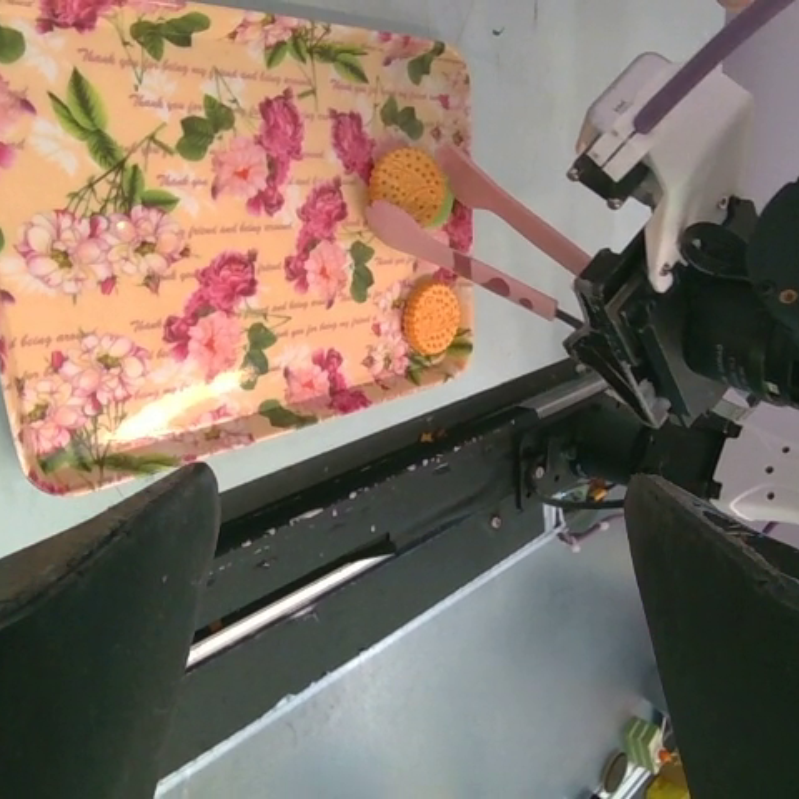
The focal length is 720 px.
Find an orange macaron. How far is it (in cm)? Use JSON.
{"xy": [411, 183], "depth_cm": 42.7}
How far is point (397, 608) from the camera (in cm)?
51.4
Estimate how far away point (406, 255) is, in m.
0.460
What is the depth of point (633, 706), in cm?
86.9
